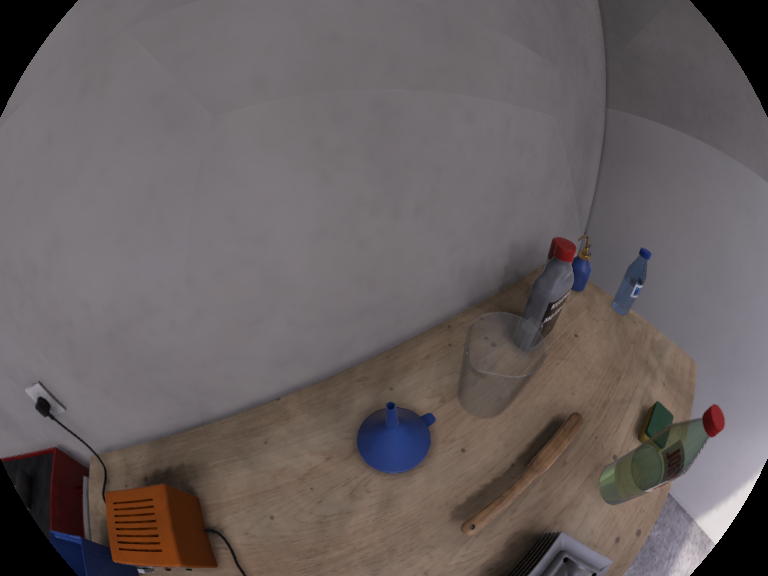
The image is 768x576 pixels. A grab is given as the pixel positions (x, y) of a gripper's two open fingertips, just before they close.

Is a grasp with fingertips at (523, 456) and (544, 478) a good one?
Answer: Yes

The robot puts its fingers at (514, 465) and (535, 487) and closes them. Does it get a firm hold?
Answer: Yes

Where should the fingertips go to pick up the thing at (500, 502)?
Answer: [[517, 463], [537, 483]]

